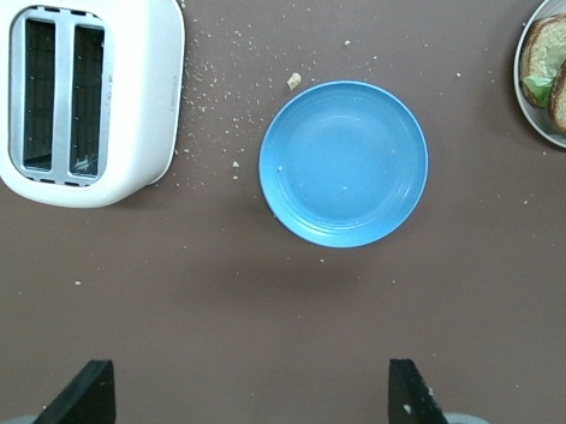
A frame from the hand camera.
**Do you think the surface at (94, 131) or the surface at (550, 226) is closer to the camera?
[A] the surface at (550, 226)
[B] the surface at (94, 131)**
B

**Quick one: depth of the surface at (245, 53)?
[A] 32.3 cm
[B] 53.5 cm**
B

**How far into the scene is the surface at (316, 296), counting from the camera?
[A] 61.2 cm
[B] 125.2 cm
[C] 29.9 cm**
A

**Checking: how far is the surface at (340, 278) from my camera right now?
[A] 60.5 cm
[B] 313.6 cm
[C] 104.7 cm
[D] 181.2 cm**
A

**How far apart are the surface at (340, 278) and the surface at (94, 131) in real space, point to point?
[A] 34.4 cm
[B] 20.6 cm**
A

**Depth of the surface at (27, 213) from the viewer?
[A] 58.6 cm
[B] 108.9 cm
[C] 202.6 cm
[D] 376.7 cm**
A

